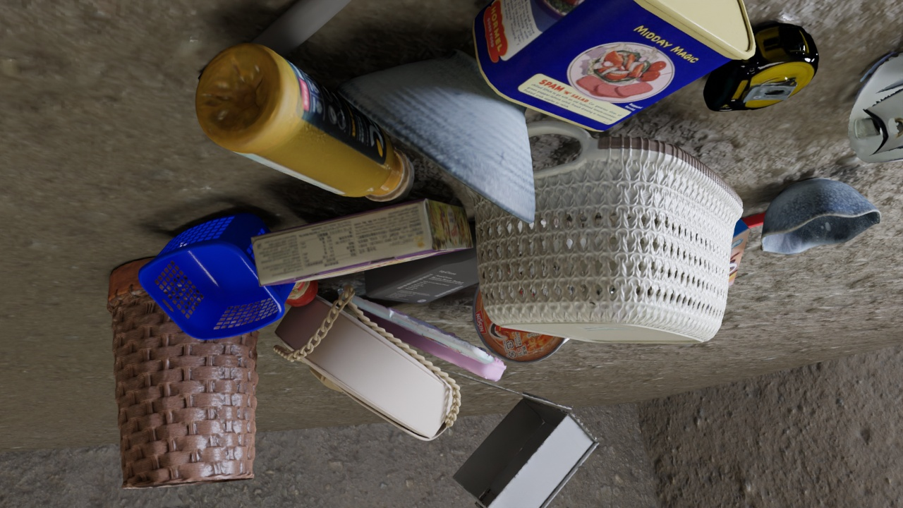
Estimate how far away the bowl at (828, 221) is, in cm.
64.8
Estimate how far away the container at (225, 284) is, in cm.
56.1
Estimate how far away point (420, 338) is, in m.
0.786
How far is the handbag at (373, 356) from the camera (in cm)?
76.3
